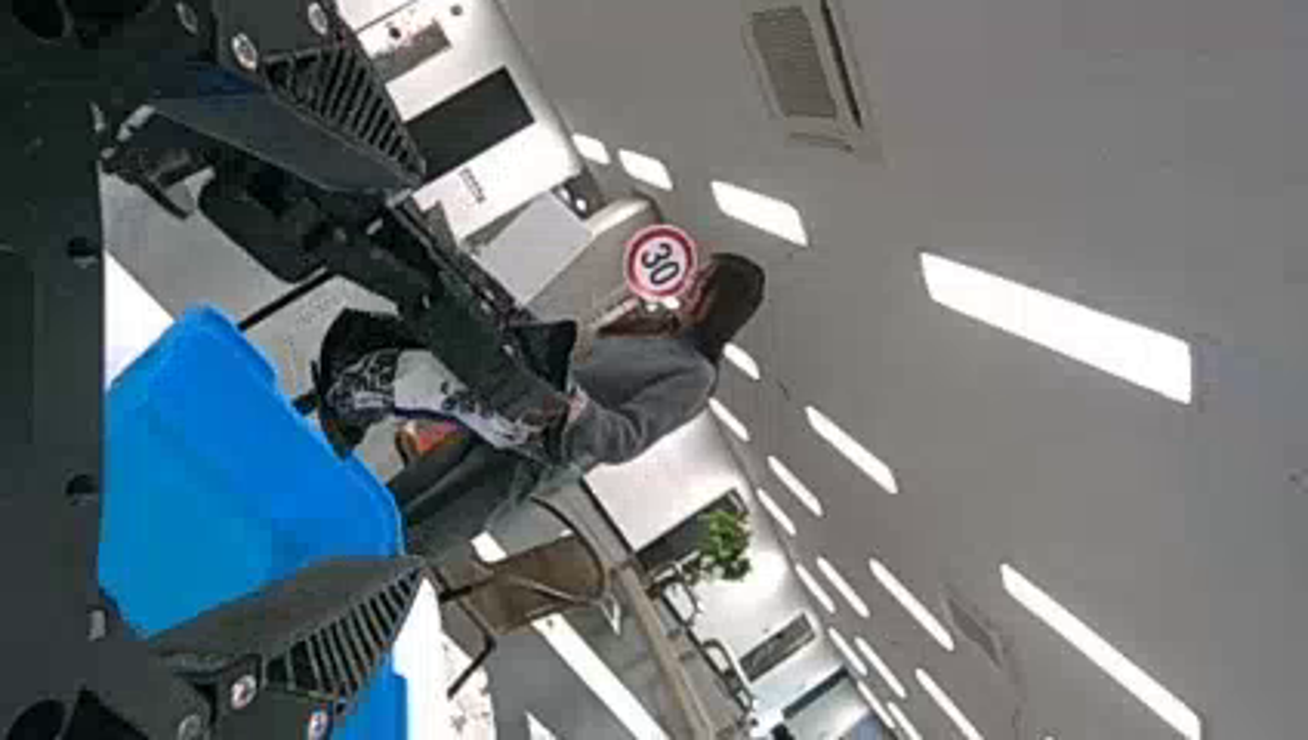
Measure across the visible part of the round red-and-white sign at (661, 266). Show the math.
Actual size: about 42.6 cm
Edge pixels: (661, 226), (661, 297)
Size in the image = 297 - 226 = 71 px
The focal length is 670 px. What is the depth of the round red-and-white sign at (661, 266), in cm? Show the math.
Distance = focal length * actual size / size in the image = 670 * 42.6 / 71 = 402.0 cm
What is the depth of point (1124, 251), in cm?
228.6
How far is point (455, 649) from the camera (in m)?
2.733
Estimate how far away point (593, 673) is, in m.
4.538
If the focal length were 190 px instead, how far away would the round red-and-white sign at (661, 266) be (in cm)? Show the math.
Distance = focal length * actual size / size in the image = 190 * 42.6 / 71 = 114.0 cm
